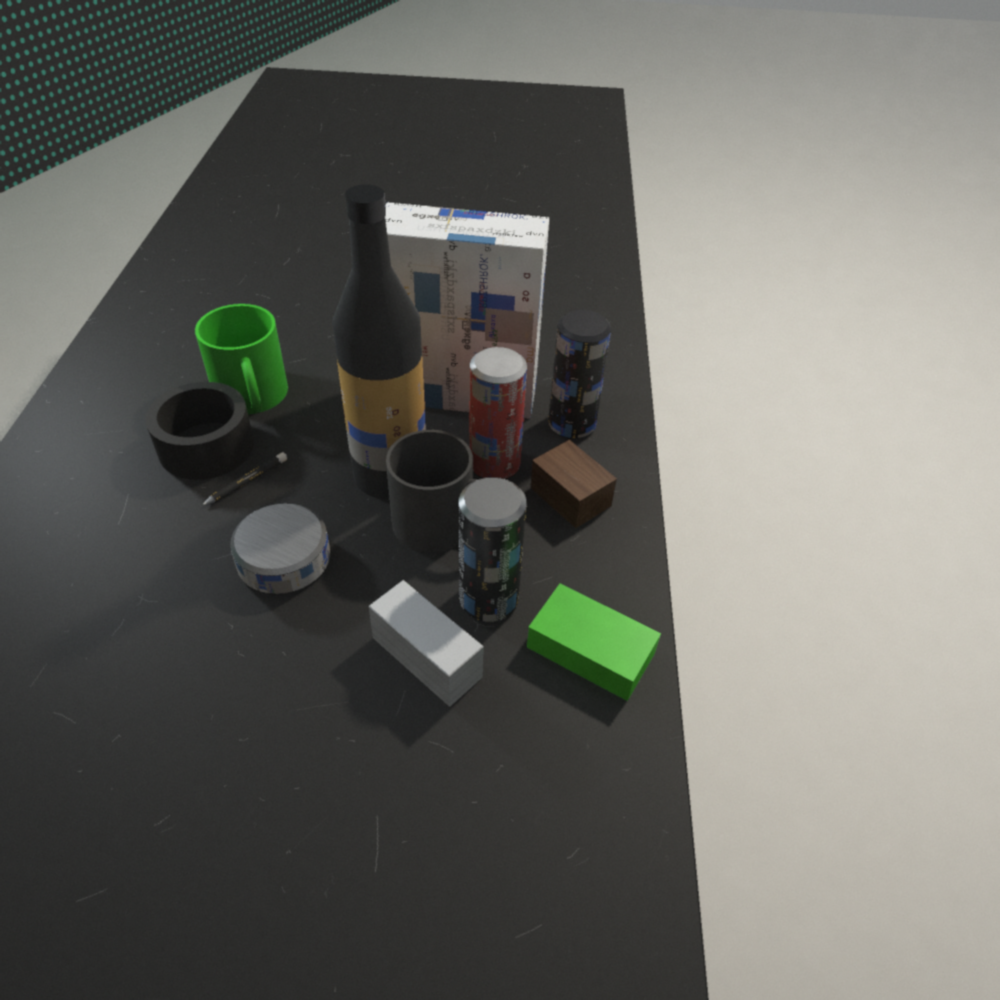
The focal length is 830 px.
[request] Is the gap between the camera and the can near (496, 411) smaller than 100 centimetres? True or false?
[reply] true
[request] In this picture, how far from the camera is the pen near (246, 478)? Use cm. Just the number.
[reply] 82.9
[request] Checking: how far is the block near (572, 483) from my camera right now? Use cm. Just the number.
[reply] 79.4
